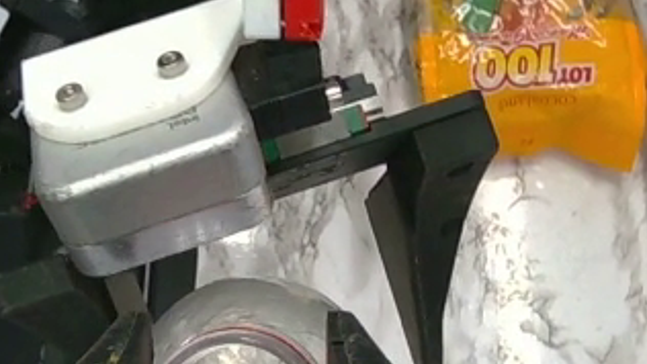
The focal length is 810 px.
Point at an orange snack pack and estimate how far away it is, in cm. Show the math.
Pixel: (531, 17)
Opposite edges: (417, 56), (634, 14)
Apparent size = √((634 - 417)² + (56 - 14)²) = 221 px
Real size ≈ 12.9 cm
Depth = focal length · real size / apparent size = 810 · 12.9 / 221 = 47.3 cm
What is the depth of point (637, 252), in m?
0.49
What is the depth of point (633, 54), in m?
0.46
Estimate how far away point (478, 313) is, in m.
0.49
